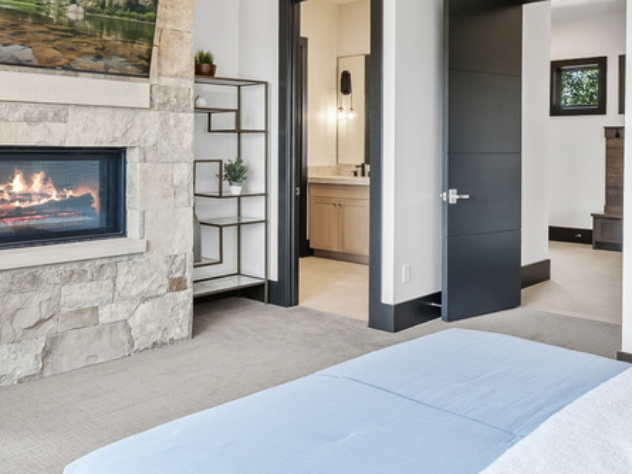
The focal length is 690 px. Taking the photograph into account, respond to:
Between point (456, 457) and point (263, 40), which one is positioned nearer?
point (456, 457)

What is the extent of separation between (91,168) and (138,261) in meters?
0.60

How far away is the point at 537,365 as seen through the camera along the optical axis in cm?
214

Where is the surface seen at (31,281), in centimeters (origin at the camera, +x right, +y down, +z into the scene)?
(-144, 23, 338)

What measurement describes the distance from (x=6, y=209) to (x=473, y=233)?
314cm

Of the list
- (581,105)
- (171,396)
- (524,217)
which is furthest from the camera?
(581,105)

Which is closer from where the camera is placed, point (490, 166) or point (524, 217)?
point (490, 166)

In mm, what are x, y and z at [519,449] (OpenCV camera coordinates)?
(398, 421, 1526)

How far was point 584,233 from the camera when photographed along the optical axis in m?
8.89

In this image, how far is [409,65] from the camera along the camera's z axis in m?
4.67

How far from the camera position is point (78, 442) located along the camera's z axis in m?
2.78

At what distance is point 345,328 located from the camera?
4.73 m

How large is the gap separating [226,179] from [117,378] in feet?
6.84

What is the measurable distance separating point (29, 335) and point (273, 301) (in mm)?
2250

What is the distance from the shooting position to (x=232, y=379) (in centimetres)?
362

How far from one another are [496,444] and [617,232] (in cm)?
747

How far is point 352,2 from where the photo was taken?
7.64m

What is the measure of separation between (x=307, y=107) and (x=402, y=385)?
20.1 feet

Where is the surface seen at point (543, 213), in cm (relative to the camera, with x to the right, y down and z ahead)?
(198, -24, 651)

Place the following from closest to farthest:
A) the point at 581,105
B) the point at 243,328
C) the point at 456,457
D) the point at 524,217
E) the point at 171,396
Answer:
the point at 456,457, the point at 171,396, the point at 243,328, the point at 524,217, the point at 581,105

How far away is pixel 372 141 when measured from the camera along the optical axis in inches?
186

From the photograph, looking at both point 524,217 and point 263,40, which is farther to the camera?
point 524,217

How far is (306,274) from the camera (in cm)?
667
